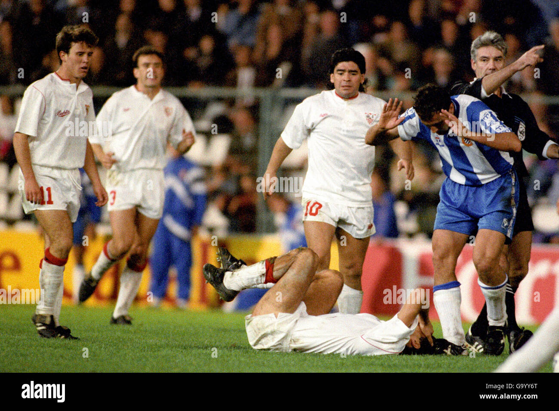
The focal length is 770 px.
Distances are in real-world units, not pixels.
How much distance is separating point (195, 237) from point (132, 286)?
2.56 meters

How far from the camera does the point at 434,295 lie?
6137 millimetres

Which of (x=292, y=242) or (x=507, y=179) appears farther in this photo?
(x=292, y=242)

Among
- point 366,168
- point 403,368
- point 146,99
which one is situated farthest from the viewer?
point 146,99

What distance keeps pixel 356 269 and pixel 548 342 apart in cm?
354

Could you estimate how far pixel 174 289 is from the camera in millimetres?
10797

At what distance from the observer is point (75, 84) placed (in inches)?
265

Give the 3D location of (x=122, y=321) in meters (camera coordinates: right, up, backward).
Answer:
(-1.66, -1.23, -8.20)

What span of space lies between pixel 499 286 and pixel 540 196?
4.67m

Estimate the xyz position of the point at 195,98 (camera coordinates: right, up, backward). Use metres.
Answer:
(-1.30, 1.65, -11.99)

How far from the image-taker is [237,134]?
11.8 meters

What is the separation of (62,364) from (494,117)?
141 inches

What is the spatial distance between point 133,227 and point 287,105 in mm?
3864

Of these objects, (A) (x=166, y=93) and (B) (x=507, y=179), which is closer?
(B) (x=507, y=179)

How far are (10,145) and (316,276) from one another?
7834mm

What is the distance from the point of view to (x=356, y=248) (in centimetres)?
696

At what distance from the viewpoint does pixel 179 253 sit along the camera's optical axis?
1067cm

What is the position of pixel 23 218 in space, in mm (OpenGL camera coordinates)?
(-3935, -202, -11906)

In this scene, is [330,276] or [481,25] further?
[481,25]

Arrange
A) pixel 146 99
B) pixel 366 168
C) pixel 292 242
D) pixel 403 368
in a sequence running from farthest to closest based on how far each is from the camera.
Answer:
pixel 292 242, pixel 146 99, pixel 366 168, pixel 403 368

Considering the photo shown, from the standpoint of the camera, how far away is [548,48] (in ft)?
38.3

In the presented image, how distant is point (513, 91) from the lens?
11539mm

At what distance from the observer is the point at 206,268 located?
19.3 feet
